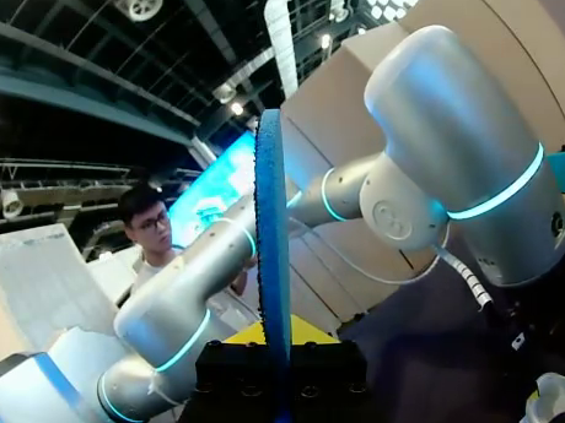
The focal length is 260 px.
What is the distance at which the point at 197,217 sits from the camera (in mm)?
1798

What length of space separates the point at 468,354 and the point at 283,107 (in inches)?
74.81

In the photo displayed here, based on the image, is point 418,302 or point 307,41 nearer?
point 418,302

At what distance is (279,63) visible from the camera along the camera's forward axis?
6.137 metres

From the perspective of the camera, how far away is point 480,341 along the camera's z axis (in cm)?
39.5

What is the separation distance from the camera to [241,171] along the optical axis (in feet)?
5.618

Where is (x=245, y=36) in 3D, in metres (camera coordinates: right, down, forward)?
(-0.921, -4.374, 5.316)

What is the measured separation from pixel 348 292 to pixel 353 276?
0.541 feet

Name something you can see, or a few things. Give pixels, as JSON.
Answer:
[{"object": "insole", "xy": [270, 264]}]

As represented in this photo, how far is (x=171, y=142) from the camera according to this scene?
665.5 centimetres

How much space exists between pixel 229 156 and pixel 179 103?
582.4 centimetres

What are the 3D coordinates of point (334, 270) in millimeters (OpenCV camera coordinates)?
(433, 486, 2075)

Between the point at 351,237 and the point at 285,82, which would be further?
the point at 285,82

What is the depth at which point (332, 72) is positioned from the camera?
62.96 inches

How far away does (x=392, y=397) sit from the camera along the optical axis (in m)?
0.457

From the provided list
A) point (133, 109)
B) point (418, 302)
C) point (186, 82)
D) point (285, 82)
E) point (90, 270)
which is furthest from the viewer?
point (285, 82)

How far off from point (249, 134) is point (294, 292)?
137.6 centimetres

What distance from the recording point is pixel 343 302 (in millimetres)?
2137
